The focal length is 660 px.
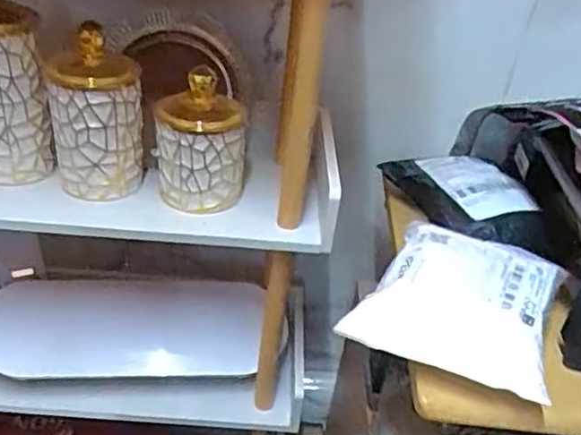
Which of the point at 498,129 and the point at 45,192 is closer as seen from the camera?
the point at 45,192

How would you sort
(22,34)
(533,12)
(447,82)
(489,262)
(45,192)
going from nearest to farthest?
1. (489,262)
2. (22,34)
3. (45,192)
4. (533,12)
5. (447,82)

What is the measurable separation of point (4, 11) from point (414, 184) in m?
0.482

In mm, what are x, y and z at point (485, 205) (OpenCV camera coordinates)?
(212, -11, 728)

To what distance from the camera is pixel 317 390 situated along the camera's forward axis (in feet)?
3.774

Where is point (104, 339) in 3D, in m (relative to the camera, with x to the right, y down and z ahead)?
(-0.256, 0.169, 0.886)

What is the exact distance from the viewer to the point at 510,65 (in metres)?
1.021

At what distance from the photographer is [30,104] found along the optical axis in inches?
28.47

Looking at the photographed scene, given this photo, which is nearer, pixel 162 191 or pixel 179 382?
pixel 162 191

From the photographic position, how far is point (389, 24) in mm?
1027

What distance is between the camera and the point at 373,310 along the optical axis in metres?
0.577

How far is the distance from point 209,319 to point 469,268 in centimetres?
41.4

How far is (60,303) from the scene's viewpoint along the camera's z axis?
35.32 inches

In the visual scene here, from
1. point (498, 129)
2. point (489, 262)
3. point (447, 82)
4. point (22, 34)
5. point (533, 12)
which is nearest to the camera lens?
point (489, 262)

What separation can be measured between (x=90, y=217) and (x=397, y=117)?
1.943ft

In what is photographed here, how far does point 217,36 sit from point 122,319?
0.398m

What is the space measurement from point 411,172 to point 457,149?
0.393ft

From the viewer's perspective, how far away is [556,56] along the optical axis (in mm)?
994

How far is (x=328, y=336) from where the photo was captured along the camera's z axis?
1160 mm

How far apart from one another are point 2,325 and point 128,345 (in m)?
0.172

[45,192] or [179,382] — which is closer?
[45,192]

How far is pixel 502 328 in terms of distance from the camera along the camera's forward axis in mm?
559

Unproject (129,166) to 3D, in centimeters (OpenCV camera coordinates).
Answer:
(-18.1, -5.5, 74.5)
